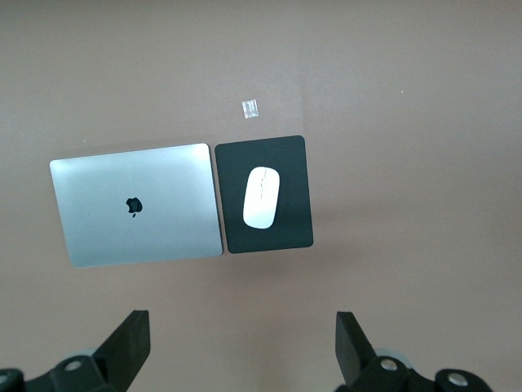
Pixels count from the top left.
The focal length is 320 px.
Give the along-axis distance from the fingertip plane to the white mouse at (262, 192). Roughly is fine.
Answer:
0.42 m
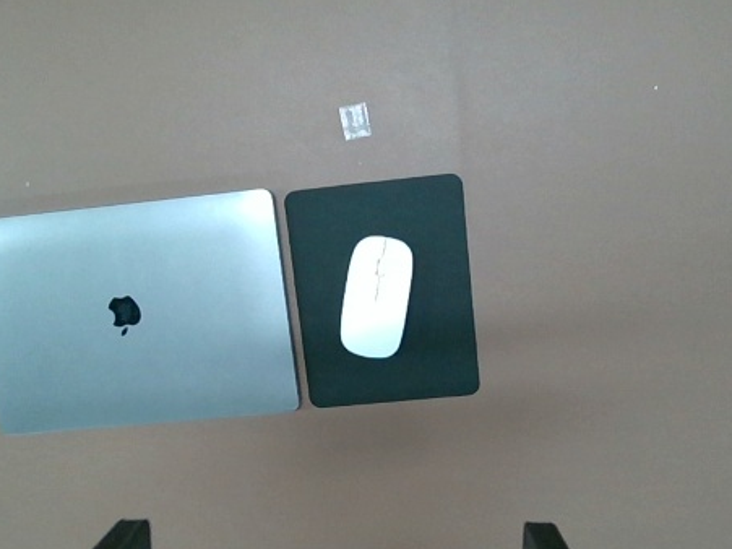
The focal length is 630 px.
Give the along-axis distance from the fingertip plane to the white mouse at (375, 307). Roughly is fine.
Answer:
0.42 m
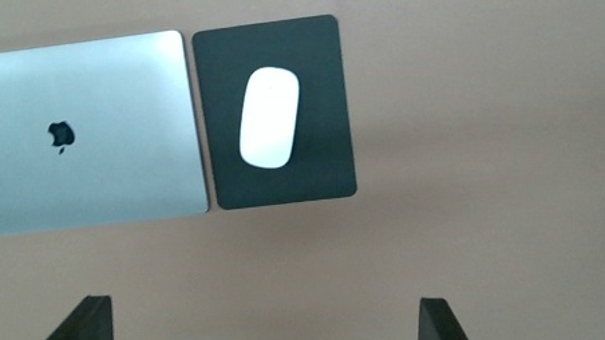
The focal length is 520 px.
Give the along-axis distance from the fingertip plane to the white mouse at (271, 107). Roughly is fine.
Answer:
0.42 m
